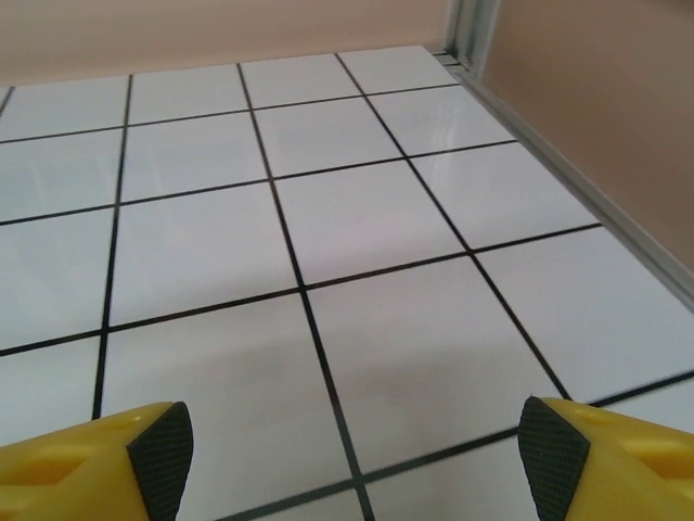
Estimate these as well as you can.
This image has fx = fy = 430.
[request] Given the surface at (526,326) and the surface at (662,126), return the one closer to the camera.
[1] the surface at (662,126)
[2] the surface at (526,326)
[reply] 2
[request] Okay, the surface at (251,195) versus the surface at (440,89): which one's closer to the camera?
[1] the surface at (251,195)
[2] the surface at (440,89)
[reply] 1
[request] Of the surface at (625,392) and the surface at (497,30), which is a longer way from the camera?
[1] the surface at (625,392)
[2] the surface at (497,30)
[reply] 2
